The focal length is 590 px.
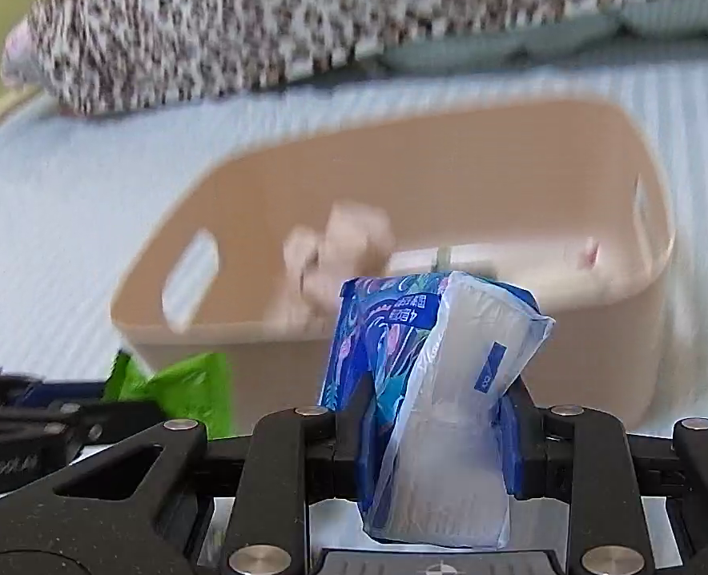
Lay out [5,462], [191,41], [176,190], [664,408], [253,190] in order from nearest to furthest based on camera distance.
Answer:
[5,462], [664,408], [253,190], [176,190], [191,41]

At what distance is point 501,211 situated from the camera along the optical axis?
419mm

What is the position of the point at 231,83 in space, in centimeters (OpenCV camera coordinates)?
(-18.0, -28.3, 80.2)

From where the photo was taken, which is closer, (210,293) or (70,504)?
(70,504)

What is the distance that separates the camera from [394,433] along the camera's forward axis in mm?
111

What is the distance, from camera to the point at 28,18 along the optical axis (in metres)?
0.942

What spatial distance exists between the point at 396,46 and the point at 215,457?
69.0cm

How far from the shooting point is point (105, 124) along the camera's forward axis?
0.937 m

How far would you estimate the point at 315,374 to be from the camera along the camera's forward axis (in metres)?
0.271

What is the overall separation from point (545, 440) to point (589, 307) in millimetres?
135

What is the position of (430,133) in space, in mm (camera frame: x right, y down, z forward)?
(51, -106, 400)

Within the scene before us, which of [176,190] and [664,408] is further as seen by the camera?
[176,190]

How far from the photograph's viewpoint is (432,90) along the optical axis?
666mm

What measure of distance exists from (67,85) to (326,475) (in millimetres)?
1026

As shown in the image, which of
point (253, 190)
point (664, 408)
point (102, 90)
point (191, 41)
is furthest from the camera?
point (102, 90)

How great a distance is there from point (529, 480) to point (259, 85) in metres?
0.780

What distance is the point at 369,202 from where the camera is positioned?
44.3 centimetres

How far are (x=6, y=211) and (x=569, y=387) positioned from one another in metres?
0.826

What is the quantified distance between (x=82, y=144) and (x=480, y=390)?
942mm

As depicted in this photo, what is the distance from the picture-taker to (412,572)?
0.059 metres

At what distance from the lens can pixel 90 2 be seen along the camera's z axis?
84.9cm

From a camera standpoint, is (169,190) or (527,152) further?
(169,190)

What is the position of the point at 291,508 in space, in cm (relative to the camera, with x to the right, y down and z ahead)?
(-0.8, 2.8, 7.2)
